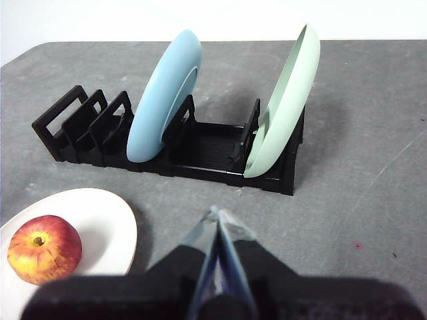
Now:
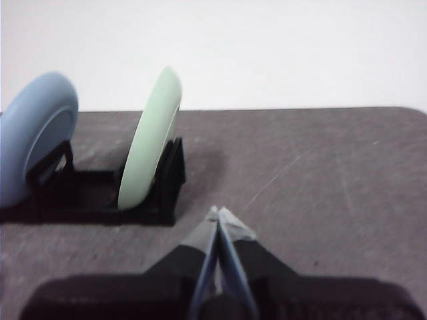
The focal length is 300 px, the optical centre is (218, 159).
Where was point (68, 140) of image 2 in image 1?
[191, 94]
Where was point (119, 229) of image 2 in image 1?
[241, 191]
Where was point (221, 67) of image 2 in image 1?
out of view
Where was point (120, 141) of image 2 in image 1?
[231, 82]
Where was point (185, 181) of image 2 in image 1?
[302, 142]
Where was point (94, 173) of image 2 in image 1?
[213, 125]
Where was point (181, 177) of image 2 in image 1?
[300, 140]
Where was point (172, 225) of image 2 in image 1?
[291, 194]
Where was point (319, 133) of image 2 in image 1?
out of view
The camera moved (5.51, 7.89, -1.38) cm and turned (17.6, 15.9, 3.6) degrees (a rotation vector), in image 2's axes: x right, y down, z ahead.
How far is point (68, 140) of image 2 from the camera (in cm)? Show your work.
Same point in image 1: (191, 94)
Lens distortion: small
With the camera's turn undone = (191, 94) rotated by (-17.6, -15.9, -3.6) degrees = (102, 191)
Parallax in y = 191 − 140 = 51 px
Pixels from centre = 191 − 159 = 32 px
Depth = (focal length × move down − pixels from centre × move ahead) ÷ parallax = (300 × 7.89 − 32 × (-1.38)) ÷ 51 = (2367 − (-44.16)) ÷ 51 = 2411.16 ÷ 51 = 47.3 cm
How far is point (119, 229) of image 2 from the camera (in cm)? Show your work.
Same point in image 1: (241, 191)
Lens distortion: small
With the camera's turn undone = (241, 191) rotated by (-17.6, -15.9, -3.6) degrees = (160, 294)
Parallax in y = 294 − 229 = 65 px
Pixels from centre = 294 − 159 = 135 px
Depth = (focal length × move down − pixels from centre × move ahead) ÷ parallax = (300 × 7.89 − 135 × (-1.38)) ÷ 65 = (2367 − (-186.3)) ÷ 65 = 2553.3 ÷ 65 = 39.3 cm
